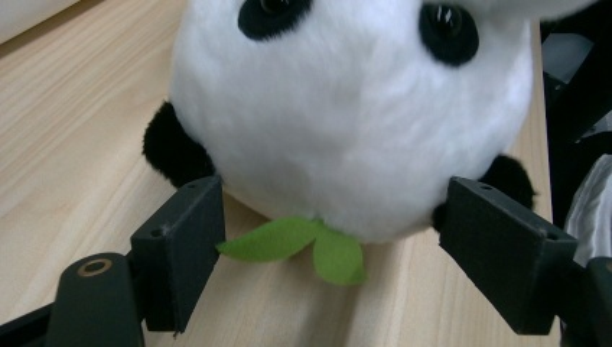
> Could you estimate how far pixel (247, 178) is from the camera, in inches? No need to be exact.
Approx. 3in
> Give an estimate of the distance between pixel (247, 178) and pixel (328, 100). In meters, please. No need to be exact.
Approx. 0.03m
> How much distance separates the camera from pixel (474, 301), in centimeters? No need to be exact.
Approx. 15cm
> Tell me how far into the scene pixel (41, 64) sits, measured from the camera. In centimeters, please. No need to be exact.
Approx. 18cm
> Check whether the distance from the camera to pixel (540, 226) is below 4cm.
No
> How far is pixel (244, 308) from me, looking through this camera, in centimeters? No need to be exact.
Approx. 13cm
